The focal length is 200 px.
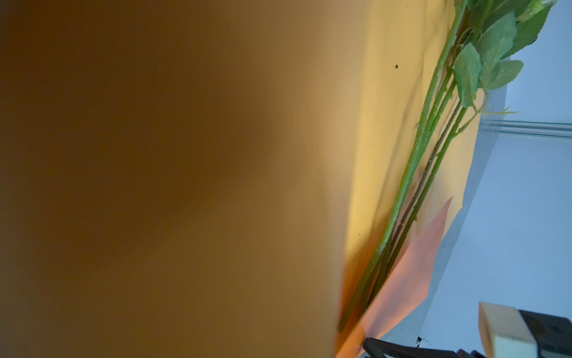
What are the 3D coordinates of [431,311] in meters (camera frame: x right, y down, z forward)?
(0.443, 0.395, 0.626)

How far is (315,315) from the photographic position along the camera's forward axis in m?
0.164

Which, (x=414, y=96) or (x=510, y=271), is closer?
(x=414, y=96)

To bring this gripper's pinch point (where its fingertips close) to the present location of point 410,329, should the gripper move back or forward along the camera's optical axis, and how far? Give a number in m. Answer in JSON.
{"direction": "forward", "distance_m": 0.393}

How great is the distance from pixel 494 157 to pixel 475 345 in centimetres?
52.2

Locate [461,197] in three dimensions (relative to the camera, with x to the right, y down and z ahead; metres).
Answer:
(0.414, 0.047, 0.483)

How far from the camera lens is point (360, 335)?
0.621 feet

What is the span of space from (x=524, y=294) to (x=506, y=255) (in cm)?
9.1

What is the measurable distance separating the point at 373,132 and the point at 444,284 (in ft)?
2.332

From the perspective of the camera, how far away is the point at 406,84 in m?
0.171

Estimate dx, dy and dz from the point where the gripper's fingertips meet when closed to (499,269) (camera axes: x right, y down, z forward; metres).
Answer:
(0.596, 0.196, 0.474)

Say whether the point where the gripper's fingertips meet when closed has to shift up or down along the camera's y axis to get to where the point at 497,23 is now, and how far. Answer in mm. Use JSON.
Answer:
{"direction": "up", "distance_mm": 182}

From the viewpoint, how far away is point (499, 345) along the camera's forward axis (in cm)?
13.2

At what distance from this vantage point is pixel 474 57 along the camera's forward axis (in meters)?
0.190

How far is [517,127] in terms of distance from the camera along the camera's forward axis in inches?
24.86

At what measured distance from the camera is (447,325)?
0.604m

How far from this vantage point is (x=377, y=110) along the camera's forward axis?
15.1 centimetres

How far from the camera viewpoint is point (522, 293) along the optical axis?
21.03 inches

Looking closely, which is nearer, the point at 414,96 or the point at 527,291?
the point at 414,96

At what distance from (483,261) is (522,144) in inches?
14.16

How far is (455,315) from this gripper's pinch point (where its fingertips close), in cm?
78.3

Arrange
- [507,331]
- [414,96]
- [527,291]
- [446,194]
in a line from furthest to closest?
1. [527,291]
2. [446,194]
3. [414,96]
4. [507,331]

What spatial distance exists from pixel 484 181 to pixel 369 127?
0.741 m

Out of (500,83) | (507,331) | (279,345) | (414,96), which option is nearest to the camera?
(279,345)

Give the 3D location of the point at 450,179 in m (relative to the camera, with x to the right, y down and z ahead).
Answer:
(0.289, 0.006, 0.362)

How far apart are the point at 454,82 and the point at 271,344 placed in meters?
0.273

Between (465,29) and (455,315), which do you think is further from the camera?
(455,315)
